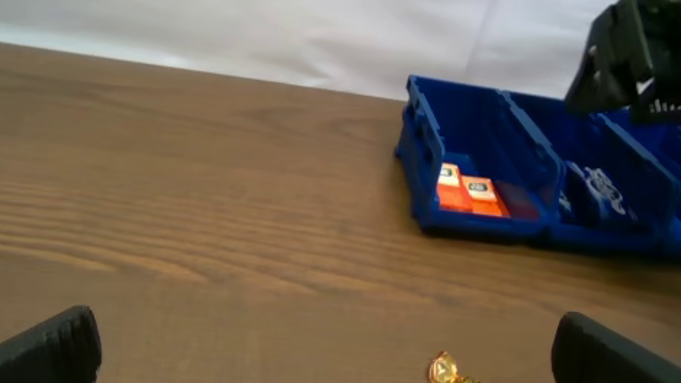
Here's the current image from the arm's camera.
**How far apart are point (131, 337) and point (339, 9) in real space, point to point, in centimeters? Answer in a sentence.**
distance from point (131, 337) to point (339, 9) is roughly 42.0 cm

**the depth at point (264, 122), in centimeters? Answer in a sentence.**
The distance from the camera to point (264, 122) is 51.3 cm.

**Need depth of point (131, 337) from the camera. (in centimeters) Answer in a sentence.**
The depth of point (131, 337) is 27.2 cm.

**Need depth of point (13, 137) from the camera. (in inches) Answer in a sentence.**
The estimated depth of point (13, 137) from the camera is 16.0 in.

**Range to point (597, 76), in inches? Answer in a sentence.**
From the lens, point (597, 76) is about 13.4 in away.

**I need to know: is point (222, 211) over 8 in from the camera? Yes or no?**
yes

